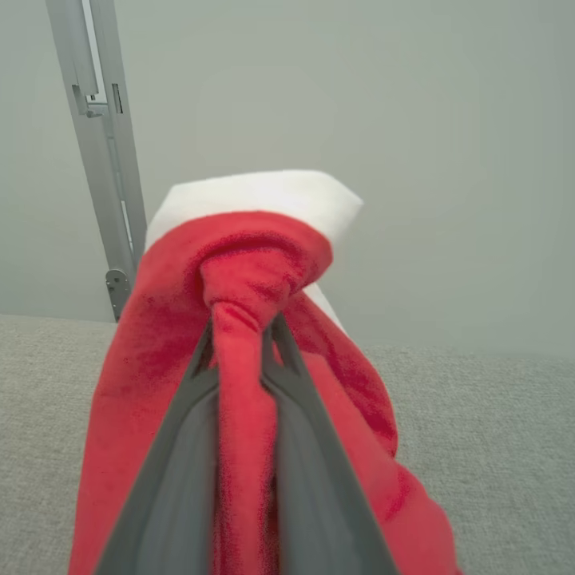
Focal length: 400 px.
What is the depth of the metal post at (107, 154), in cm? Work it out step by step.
Real span ≈ 7.8 cm
Edges: (82, 160), (135, 148)
Span in pixels = √((135 − 82)² + (160 − 148)²) = 54 px
Depth = focal length × real span ÷ span in pixels = 400 × 7.8 ÷ 54 = 57.8 cm
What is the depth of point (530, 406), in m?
0.250
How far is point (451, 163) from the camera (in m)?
0.503
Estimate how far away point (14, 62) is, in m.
0.483
